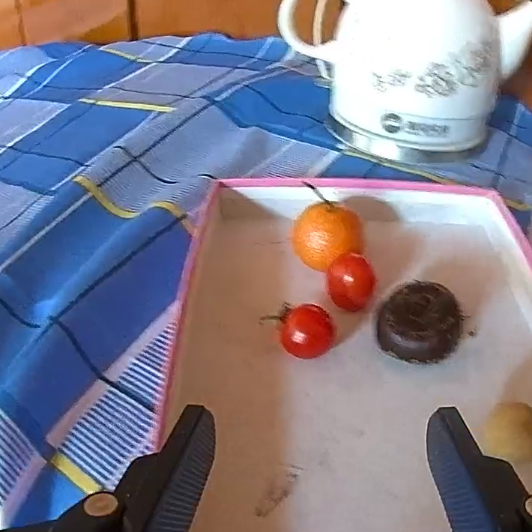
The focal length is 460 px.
Input: Ignore everything else; how wide is the small red tomato at (350, 276)? Roughly is fine. Reply in plain English.
Output: Probably around 1 inch.
Input: If I'm looking through this camera, how far away is the small red tomato at (350, 276)? Roughly is fine. Reply in plain English.
Output: Depth: 9 inches.
Input: Please report the distance between the lens and the blue checked cloth at (42, 222). Roughly is fine. Reply in plain English.
Output: About 10 inches.
Input: Is the dark brown fruit at (420, 321) more than 0.9 inches wide, edge to edge? Reply YES or NO.
Output: YES
